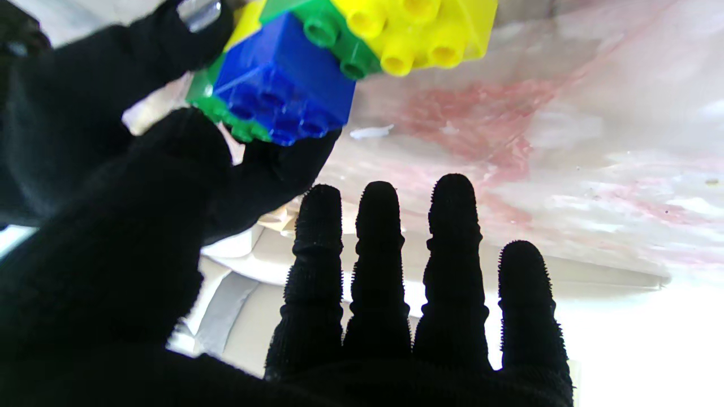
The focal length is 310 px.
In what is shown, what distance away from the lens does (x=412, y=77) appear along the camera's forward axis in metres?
0.133

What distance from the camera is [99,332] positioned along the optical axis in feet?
0.154

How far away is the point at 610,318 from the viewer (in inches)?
14.73

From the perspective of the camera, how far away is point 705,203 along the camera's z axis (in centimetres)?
16.5

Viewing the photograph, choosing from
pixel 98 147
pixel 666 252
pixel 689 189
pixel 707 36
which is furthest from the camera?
pixel 666 252

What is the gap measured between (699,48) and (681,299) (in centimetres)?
39.1

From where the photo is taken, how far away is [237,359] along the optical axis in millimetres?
629

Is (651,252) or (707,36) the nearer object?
(707,36)

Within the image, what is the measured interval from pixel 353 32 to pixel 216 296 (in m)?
0.794

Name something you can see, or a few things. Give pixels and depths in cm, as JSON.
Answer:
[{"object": "blue brick", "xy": [283, 91], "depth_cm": 8.9}]

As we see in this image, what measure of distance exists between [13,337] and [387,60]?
95 mm

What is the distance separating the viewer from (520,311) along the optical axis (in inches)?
4.72

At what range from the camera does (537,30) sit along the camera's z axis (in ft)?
0.309

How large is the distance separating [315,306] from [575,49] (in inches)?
4.95

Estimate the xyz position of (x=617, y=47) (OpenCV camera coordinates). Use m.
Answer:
(0.076, -0.048, 0.091)

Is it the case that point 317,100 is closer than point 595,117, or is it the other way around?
point 317,100

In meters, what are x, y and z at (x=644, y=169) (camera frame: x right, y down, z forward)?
(0.137, -0.019, 0.151)

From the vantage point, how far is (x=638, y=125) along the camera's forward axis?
0.122 meters
